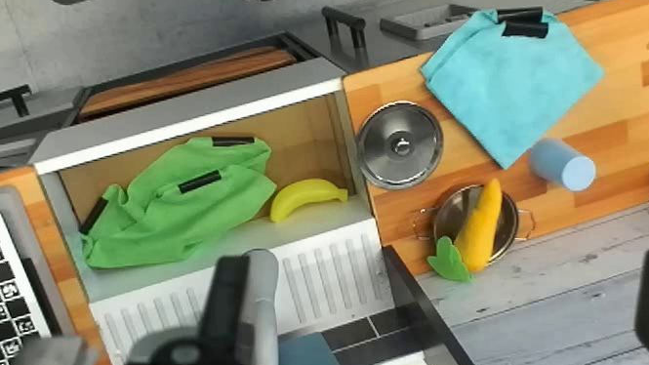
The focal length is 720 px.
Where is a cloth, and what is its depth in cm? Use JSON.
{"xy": [507, 81], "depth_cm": 73.8}
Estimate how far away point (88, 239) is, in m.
0.835
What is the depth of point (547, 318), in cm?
67.5
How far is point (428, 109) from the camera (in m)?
0.751
